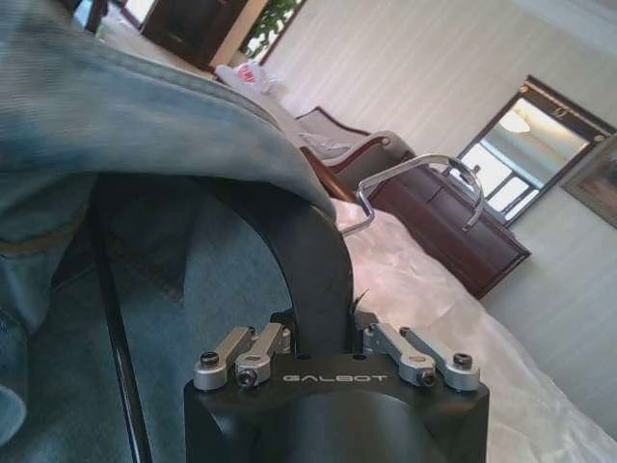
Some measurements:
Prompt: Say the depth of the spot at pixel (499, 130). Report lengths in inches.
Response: approximately 120.0 in

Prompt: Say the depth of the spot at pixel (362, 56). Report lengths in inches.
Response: approximately 145.5 in

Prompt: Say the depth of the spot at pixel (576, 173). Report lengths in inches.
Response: approximately 110.7 in

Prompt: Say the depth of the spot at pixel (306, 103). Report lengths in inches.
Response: approximately 157.3 in

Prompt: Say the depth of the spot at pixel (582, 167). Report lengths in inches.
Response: approximately 109.9 in

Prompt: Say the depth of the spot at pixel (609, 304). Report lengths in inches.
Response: approximately 106.8 in

